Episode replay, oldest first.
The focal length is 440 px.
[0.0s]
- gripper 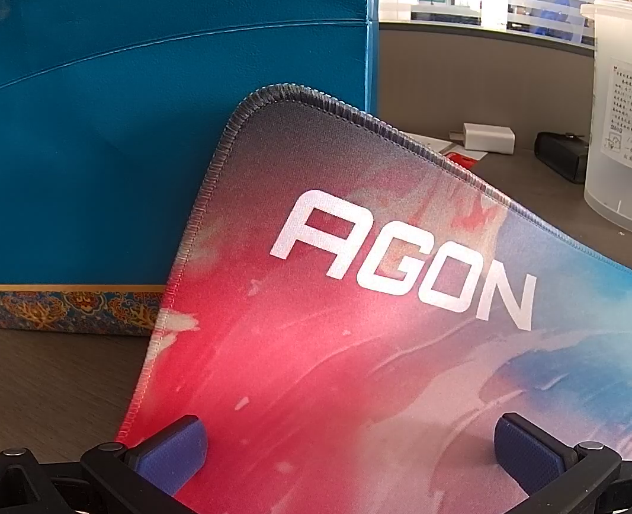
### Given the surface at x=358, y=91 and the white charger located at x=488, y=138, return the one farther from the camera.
the white charger located at x=488, y=138

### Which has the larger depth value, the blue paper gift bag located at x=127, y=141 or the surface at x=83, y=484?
the blue paper gift bag located at x=127, y=141

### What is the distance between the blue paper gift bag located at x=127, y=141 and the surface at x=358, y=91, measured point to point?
about 87 millimeters

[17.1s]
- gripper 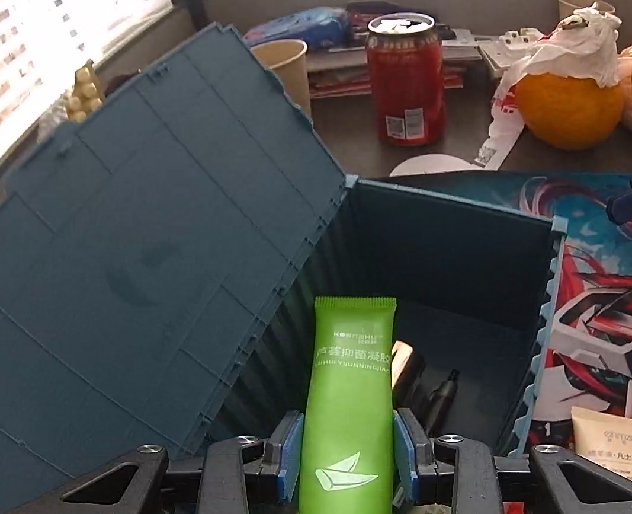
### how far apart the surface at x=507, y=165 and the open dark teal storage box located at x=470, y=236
about 190 millimeters

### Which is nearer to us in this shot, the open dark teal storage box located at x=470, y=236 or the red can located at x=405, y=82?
the open dark teal storage box

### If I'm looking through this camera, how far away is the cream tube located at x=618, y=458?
about 166 millimeters

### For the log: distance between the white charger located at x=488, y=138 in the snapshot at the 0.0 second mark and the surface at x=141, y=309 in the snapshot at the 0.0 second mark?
about 388 millimeters

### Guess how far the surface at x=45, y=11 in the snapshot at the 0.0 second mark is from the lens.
about 127 millimeters

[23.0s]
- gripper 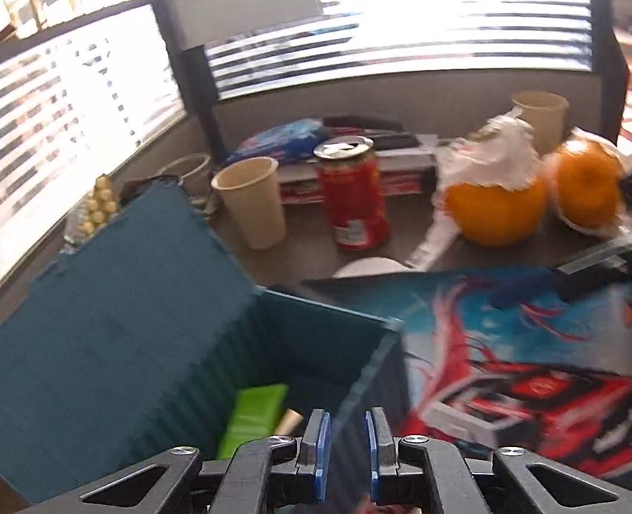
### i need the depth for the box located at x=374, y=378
about 237 millimeters

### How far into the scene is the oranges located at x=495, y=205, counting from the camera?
about 390 millimeters

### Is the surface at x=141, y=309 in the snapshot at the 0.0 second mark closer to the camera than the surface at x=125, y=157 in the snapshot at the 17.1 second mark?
no

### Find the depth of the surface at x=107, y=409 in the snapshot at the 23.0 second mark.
about 226 millimeters

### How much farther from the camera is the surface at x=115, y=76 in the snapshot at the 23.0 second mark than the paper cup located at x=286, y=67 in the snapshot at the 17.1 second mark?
170 millimeters

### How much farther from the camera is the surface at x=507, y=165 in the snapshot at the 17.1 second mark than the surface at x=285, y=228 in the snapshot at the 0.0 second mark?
205 millimeters

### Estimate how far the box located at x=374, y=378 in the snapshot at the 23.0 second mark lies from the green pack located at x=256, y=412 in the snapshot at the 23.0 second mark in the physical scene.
about 94 millimeters

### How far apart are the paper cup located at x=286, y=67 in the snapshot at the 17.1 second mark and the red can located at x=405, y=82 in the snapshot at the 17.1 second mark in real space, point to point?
about 107 millimeters

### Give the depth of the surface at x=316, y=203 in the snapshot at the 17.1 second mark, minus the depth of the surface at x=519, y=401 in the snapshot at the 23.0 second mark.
-88 millimeters

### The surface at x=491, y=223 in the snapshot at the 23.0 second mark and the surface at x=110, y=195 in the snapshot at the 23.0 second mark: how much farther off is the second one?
about 86 millimeters

